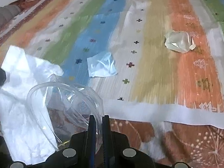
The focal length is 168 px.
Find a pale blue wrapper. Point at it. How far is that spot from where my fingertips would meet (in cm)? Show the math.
Where the fingertips would meet: at (99, 126), depth ≈ 12.9 cm
Pale blue wrapper: at (101, 64), depth ≈ 40.0 cm
Forward = object depth - fingertip depth = 40.0 - 12.9 = 27.1 cm
Right of the fingertips ≈ 0.9 cm
Down from the fingertips ≈ -7.2 cm
Distance = sqrt(forward^2 + right^2 + down^2) = sqrt(27.1^2 + 0.9^2 + (-7.2)^2) = 28.1 cm
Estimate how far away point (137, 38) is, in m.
0.50
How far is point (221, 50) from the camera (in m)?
0.39
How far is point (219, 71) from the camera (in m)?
0.35
